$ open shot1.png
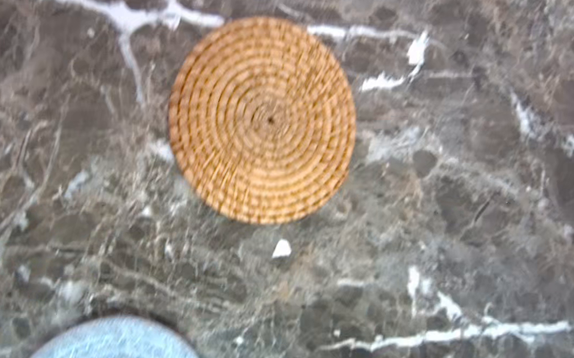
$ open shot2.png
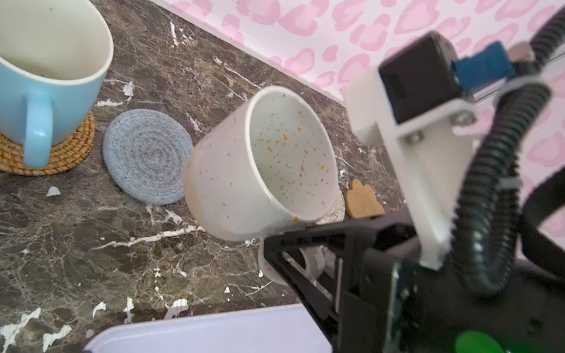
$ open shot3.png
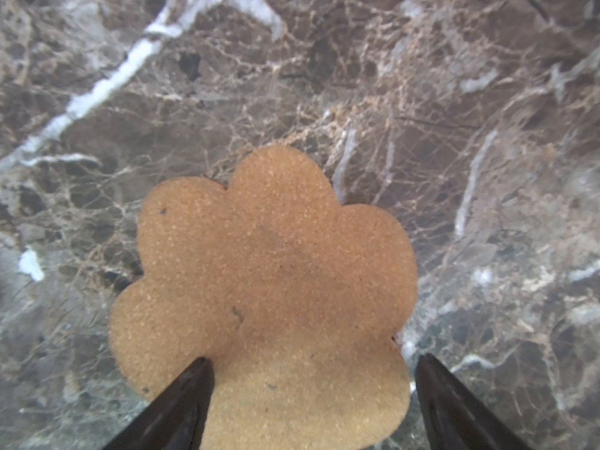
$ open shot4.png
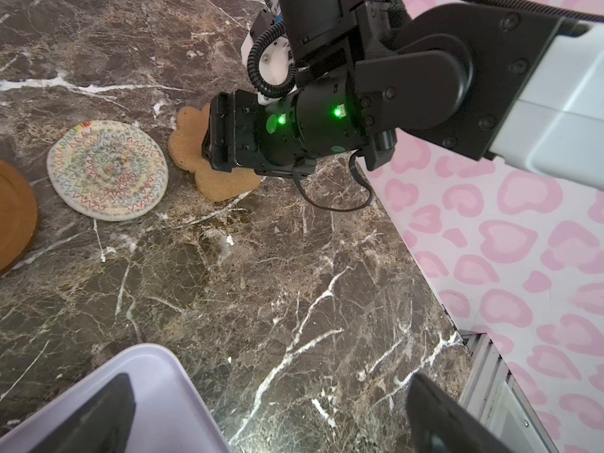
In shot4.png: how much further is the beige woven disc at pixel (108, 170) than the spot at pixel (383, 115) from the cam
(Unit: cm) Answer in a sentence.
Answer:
The camera's distance to the beige woven disc at pixel (108, 170) is greater than its distance to the spot at pixel (383, 115) by 10.2 cm.
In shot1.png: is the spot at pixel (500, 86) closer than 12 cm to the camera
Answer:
no
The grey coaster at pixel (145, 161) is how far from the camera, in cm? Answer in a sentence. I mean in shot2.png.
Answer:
Along the camera's viewing axis, the grey coaster at pixel (145, 161) is 30.0 cm out.
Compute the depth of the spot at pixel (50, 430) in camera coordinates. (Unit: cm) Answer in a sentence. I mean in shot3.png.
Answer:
From where the picture was taken, the spot at pixel (50, 430) is about 10.9 cm away.
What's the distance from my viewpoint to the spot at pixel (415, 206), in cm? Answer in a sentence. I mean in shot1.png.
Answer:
The distance from the camera to the spot at pixel (415, 206) is 23.5 cm.
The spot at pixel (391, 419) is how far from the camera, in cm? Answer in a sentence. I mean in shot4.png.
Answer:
The spot at pixel (391, 419) appears at a camera distance of 37.9 cm.
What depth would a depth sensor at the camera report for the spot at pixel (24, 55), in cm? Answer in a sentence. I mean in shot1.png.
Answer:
From the lens, the spot at pixel (24, 55) is about 16.1 cm away.
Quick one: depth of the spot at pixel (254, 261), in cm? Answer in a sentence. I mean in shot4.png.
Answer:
From the lens, the spot at pixel (254, 261) is about 33.6 cm away.
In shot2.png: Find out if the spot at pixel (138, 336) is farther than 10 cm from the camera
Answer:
yes
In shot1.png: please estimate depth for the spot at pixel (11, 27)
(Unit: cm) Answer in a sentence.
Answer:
The spot at pixel (11, 27) appears at a camera distance of 15.9 cm.
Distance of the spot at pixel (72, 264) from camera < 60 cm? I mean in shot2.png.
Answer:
yes
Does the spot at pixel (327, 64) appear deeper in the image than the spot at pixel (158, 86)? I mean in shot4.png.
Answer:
no
